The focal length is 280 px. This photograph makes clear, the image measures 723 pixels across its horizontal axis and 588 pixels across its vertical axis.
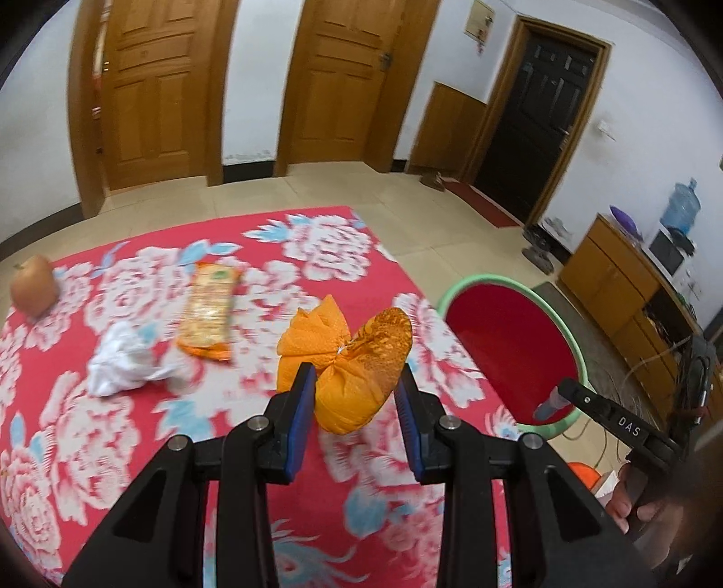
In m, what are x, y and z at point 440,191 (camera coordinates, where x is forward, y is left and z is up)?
(2.152, -0.695, 0.908)

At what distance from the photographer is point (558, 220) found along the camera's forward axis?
1.802 m

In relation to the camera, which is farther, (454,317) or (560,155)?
(560,155)

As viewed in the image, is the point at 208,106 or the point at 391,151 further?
the point at 391,151

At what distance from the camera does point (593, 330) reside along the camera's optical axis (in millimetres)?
1297

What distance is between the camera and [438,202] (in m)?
1.951

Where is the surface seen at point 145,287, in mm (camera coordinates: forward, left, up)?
(226, 220, 12)

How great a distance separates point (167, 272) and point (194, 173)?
175.8 cm

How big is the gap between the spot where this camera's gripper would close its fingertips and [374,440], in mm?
86

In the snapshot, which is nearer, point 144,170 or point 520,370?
point 520,370

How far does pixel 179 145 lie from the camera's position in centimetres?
132.2

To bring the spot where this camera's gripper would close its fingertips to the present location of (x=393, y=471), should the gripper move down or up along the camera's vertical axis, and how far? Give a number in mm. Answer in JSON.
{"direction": "down", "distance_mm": 87}

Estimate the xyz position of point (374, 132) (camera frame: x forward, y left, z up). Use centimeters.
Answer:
(201.6, -14.0, 138.4)

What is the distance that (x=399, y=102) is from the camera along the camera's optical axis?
171.7cm

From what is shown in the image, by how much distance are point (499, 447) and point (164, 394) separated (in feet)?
0.707

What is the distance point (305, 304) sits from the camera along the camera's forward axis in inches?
10.26

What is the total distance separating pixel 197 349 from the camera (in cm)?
18.9

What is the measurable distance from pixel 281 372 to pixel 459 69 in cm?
257.7

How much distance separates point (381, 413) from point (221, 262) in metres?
0.223

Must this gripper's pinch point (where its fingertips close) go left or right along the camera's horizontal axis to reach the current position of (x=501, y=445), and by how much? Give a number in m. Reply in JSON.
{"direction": "right", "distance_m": 0.043}

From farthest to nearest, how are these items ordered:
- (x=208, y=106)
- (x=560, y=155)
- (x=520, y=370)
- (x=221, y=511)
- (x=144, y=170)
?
(x=560, y=155) > (x=144, y=170) > (x=208, y=106) > (x=520, y=370) > (x=221, y=511)

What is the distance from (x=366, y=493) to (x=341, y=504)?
1.8 centimetres

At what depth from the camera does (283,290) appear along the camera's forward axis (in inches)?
10.48

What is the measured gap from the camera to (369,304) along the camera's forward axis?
278 mm

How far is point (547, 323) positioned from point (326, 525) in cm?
40.8

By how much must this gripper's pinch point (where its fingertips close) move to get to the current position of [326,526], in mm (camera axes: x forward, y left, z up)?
(2, 20, -109)

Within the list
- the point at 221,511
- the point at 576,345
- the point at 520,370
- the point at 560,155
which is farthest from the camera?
the point at 560,155
